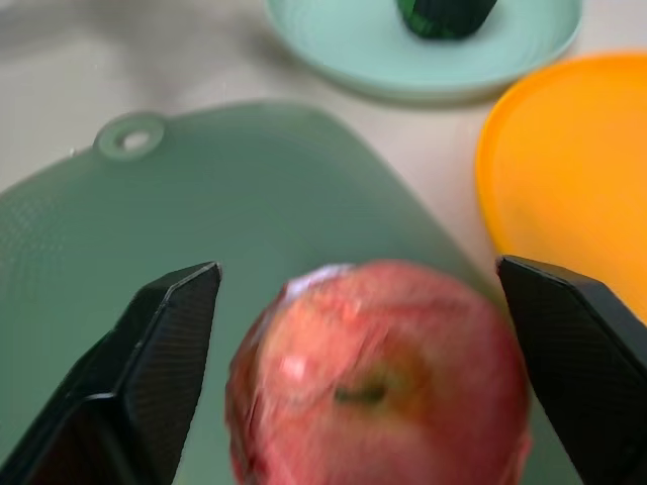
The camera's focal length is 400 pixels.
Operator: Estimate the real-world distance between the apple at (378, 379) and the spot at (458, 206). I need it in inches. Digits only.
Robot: 5.1
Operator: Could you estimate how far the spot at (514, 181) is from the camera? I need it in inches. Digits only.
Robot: 7.8
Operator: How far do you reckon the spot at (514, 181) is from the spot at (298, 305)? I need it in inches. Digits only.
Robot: 6.0
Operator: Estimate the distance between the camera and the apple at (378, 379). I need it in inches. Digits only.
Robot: 3.5
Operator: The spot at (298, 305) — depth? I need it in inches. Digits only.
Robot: 3.8
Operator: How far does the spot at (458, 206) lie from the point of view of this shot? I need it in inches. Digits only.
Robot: 7.7
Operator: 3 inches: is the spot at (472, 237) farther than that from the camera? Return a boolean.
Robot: true
